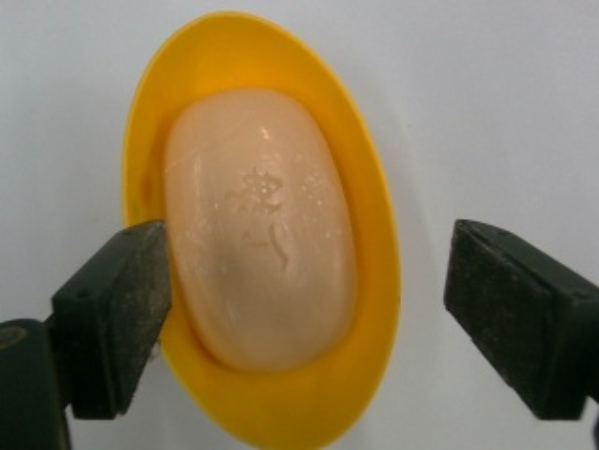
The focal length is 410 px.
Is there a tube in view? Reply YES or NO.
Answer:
NO
